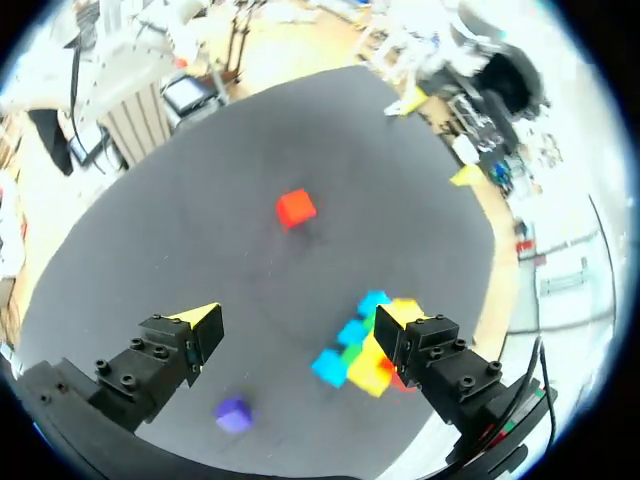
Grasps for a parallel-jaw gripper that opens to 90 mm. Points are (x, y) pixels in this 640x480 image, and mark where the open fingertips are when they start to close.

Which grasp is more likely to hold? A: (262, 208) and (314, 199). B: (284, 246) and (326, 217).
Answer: A

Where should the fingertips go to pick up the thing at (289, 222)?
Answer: [[268, 223], [312, 197]]

